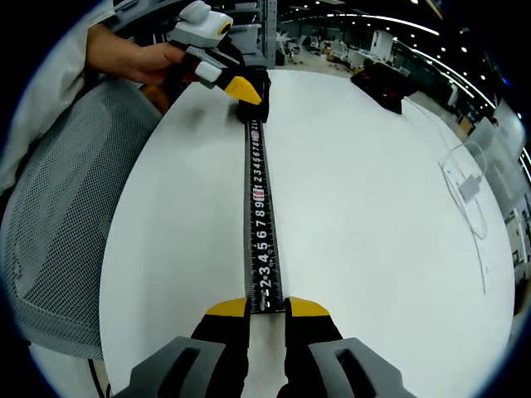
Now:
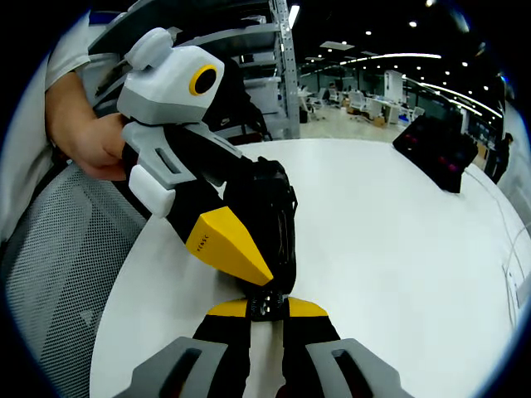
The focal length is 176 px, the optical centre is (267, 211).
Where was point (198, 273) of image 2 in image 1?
[212, 124]
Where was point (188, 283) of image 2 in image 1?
[206, 129]
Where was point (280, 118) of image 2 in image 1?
[258, 57]
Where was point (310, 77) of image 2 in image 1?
[292, 24]
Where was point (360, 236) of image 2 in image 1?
[308, 110]
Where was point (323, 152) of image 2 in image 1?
[291, 77]
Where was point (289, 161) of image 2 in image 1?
hidden
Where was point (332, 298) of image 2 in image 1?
[290, 128]
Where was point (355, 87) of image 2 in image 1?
[339, 38]
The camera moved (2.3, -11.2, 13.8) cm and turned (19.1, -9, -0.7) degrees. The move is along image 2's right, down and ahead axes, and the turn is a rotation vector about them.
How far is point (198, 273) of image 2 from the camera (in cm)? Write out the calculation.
Same point in image 1: (212, 124)
Lens distortion: too large to triangulate
Depth by eye ≈ 15.7 cm
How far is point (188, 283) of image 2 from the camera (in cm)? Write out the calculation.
Same point in image 1: (206, 129)
Lens distortion: too large to triangulate
Depth by eye ≈ 14.7 cm
